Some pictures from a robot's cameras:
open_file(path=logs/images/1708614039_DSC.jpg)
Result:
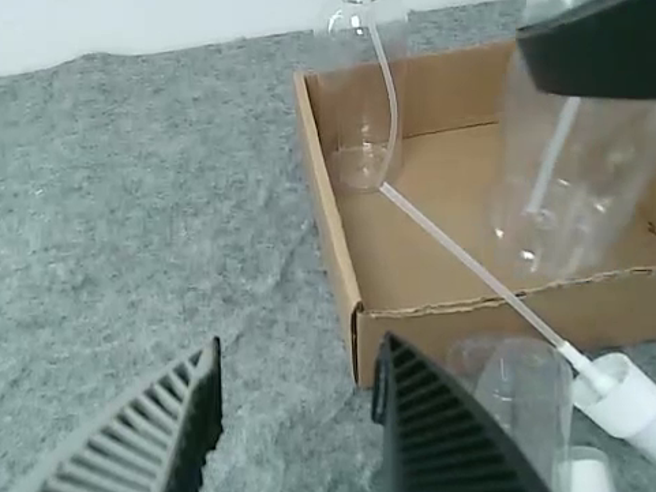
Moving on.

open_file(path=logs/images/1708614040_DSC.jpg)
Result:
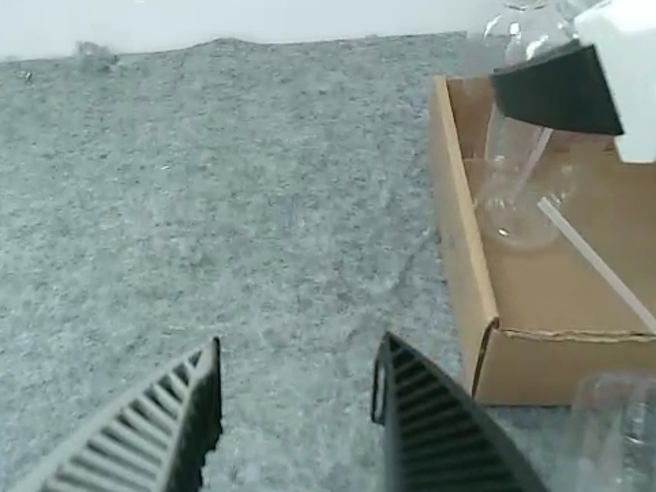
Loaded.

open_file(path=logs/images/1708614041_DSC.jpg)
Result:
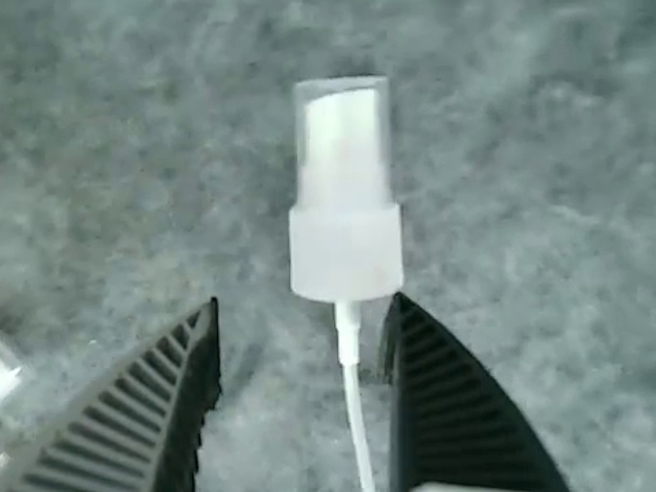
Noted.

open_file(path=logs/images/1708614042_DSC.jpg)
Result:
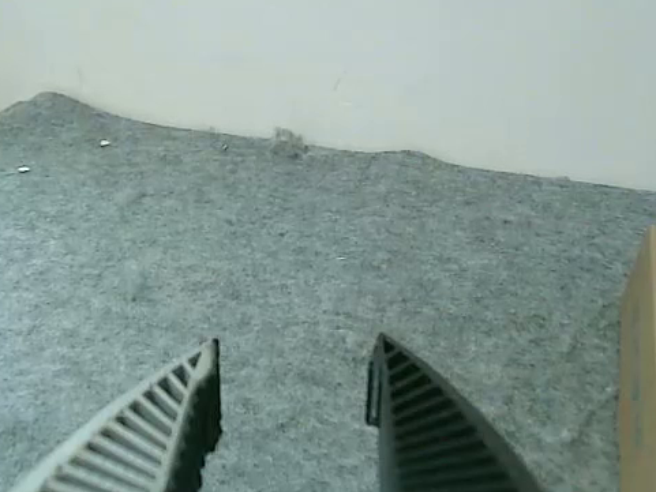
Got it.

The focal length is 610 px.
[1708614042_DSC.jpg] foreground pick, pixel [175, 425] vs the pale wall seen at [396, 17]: pixel [175, 425]
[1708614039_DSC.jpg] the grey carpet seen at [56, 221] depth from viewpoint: 322 mm
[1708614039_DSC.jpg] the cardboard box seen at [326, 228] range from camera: 243 mm
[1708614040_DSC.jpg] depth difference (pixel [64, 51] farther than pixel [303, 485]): 241 mm
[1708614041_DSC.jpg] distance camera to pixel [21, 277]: 148 mm
